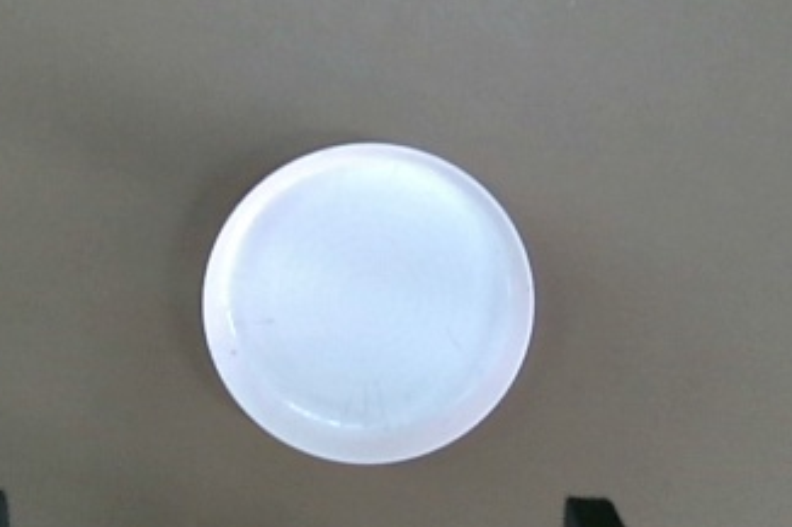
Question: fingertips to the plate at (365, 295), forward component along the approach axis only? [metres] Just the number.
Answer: 0.367

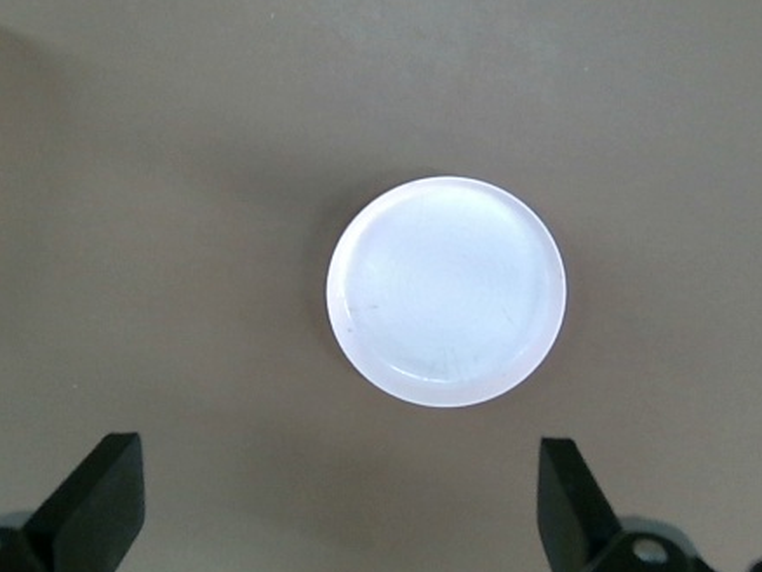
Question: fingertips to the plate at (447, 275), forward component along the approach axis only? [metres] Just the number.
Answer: 0.363

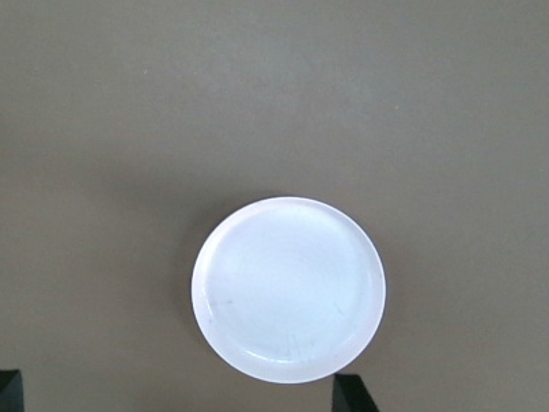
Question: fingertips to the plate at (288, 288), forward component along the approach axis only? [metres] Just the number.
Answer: 0.343

